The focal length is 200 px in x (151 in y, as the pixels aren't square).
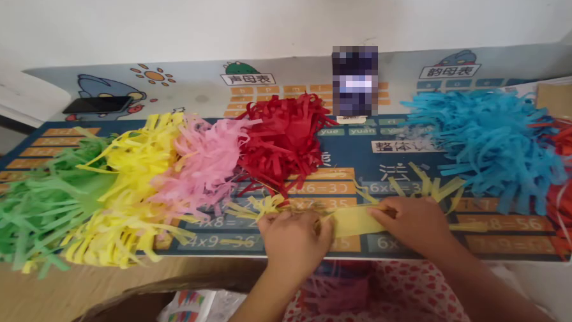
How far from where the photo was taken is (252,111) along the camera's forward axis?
0.494 m

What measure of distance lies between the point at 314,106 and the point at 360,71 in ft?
0.456

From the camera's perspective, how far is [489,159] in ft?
0.949

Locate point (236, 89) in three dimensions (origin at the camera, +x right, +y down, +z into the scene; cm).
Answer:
(-12.8, -25.9, 57.1)

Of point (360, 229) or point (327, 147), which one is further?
point (327, 147)

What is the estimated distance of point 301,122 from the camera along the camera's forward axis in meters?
0.460

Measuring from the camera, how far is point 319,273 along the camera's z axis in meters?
0.423

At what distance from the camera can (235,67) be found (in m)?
0.493

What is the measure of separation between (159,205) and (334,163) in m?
0.323

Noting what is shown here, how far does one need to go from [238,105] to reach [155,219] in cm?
36.9

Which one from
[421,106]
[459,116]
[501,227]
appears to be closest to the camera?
[501,227]

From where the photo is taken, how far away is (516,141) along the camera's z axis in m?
0.271

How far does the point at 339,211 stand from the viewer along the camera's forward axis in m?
0.336

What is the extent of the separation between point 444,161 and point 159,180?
1.689ft

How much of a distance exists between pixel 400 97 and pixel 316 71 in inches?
8.79

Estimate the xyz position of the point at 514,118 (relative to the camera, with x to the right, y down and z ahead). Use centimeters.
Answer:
(42.7, -10.6, 29.7)

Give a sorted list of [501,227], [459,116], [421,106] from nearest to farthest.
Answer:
1. [501,227]
2. [459,116]
3. [421,106]

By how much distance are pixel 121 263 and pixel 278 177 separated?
29.3 cm

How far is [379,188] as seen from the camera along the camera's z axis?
1.116 feet

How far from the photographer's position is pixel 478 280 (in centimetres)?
19.3

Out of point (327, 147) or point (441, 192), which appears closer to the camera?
point (441, 192)

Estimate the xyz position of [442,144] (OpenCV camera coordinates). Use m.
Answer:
(0.316, -0.045, 0.354)

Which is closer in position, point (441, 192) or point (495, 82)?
point (441, 192)
